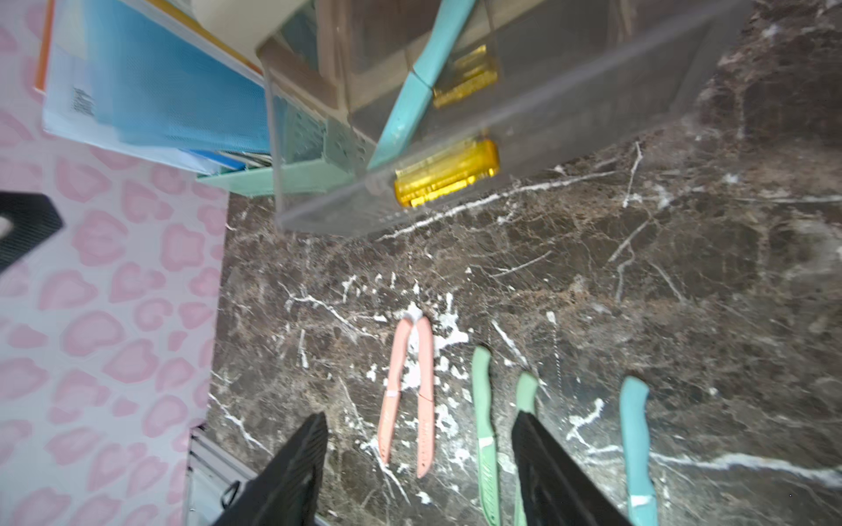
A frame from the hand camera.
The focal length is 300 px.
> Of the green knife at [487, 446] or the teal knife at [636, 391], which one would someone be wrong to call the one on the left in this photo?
The teal knife
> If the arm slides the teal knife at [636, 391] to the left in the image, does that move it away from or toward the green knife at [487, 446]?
Toward
